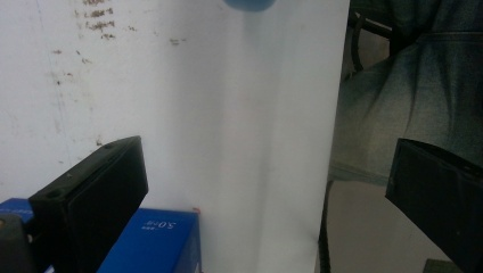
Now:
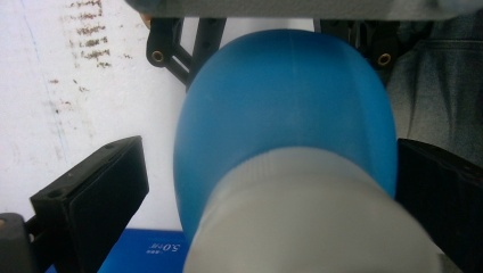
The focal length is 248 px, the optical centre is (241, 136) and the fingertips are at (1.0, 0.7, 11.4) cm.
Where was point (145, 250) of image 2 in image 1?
[140, 226]
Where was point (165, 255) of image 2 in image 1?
[160, 232]
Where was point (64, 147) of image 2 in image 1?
[63, 120]
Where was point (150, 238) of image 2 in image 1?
[146, 215]
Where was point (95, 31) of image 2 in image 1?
[100, 1]
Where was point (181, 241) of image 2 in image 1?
[177, 220]
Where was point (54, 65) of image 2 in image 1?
[58, 35]
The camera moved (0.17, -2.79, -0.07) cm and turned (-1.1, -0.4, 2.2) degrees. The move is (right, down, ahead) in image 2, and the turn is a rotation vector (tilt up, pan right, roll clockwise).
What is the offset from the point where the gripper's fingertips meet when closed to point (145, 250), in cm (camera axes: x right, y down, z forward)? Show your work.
Match in image 1: (140, 226)
Lens distortion: small
Corrected for the turn = (140, 226) rotated by (1.1, 0.4, -2.2) degrees = (146, 224)
Shift in y = 224 − 250 = -26 px
Pixels from centre = 224 − 136 = 88 px
Depth = (focal length × move down − pixels from centre × move ahead) ÷ shift = (248 × (-2.79) − 88 × (-0.07)) ÷ (-26) = (-691.92 − (-6.16)) ÷ (-26) = -685.76 ÷ (-26) = 26.4 cm
Right of the camera ≈ -10.4 cm
Down from the camera ≈ 12.3 cm
From the fingertips = (right, down, depth) − fingertips = (-10.4, 12.3, 26.4) − (1.0, 0.7, 11.4) = (-11.4, 11.6, 15.0) cm
Between the fingers? no
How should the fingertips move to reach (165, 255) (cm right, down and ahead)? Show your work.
Match in image 1: (160, 232)
Lens distortion: small
Corrected for the turn = (160, 232) rotated by (1.1, 0.4, -2.2) degrees = (166, 229)
Shift in y = 229 − 255 = -26 px
Pixels from centre = 229 − 136 = 93 px
Depth = (focal length × move down − pixels from centre × move ahead) ÷ shift = (248 × (-2.79) − 93 × (-0.07)) ÷ (-26) = (-691.92 − (-6.51)) ÷ (-26) = -685.41 ÷ (-26) = 26.4 cm
Right of the camera = (x − centre x) × depth ÷ focal length = (165 − 241) × 26.4 ÷ 248 = -8.1 cm
Down from the camera = (y − centre y) × depth ÷ focal length = (255 − 136) × 26.4 ÷ 248 = 12.7 cm
From the fingertips = (right, down, depth) − fingertips = (-8.1, 12.7, 26.4) − (1.0, 0.7, 11.4) = (-9.1, 12.0, 15.0) cm
Between the fingers? no
